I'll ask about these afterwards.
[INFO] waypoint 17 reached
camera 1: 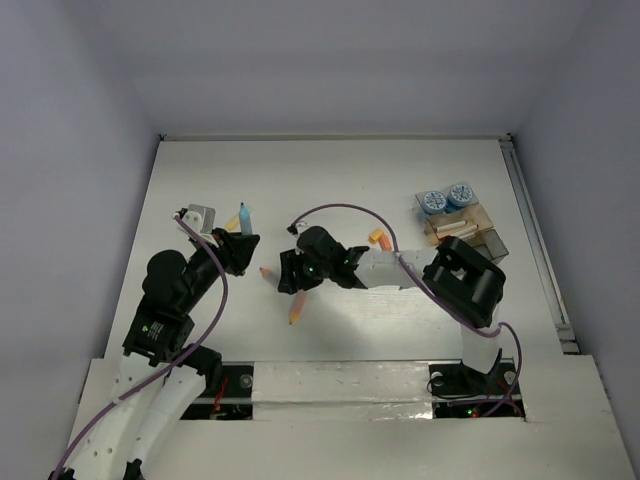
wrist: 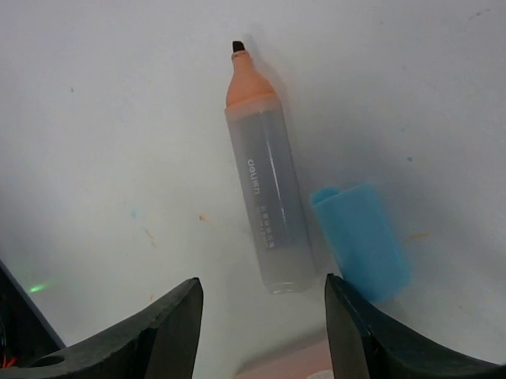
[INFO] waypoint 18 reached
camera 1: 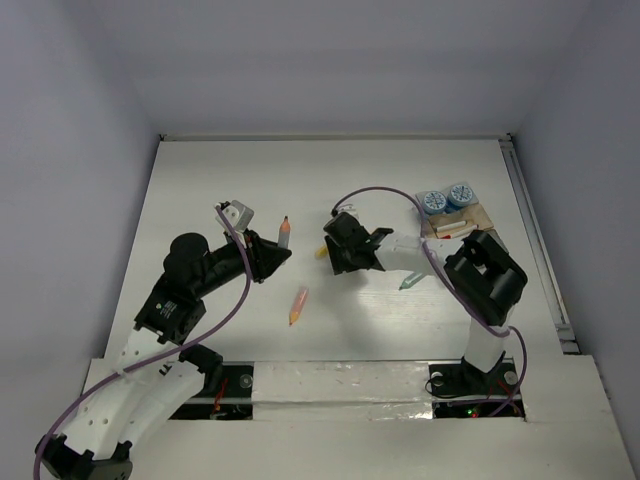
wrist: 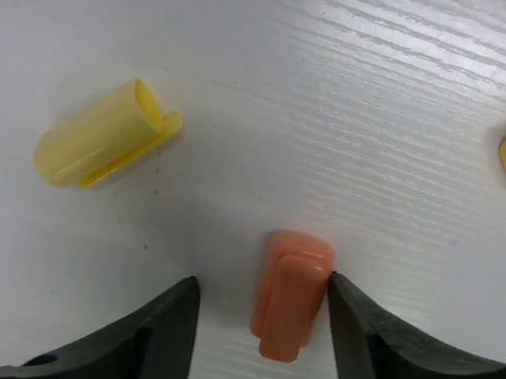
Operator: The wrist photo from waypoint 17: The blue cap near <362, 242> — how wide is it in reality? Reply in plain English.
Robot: The blue cap near <362, 242> has a width of 0.9 inches.
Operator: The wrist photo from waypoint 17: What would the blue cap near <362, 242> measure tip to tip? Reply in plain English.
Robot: The length of the blue cap near <362, 242> is about 1.6 inches.
